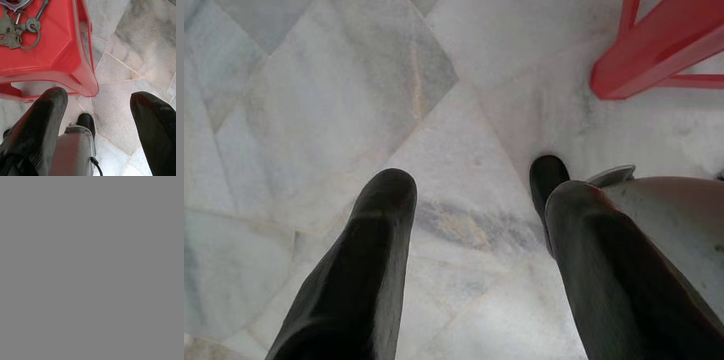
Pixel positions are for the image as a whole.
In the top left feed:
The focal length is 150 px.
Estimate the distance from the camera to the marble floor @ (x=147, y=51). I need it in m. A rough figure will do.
0.63

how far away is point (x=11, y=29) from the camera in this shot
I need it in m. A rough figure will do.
0.19

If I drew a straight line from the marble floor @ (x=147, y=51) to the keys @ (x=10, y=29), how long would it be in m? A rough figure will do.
0.57

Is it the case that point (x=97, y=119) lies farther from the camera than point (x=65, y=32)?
yep

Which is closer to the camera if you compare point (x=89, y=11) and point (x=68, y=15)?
point (x=68, y=15)

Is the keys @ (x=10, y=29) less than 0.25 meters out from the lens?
yep

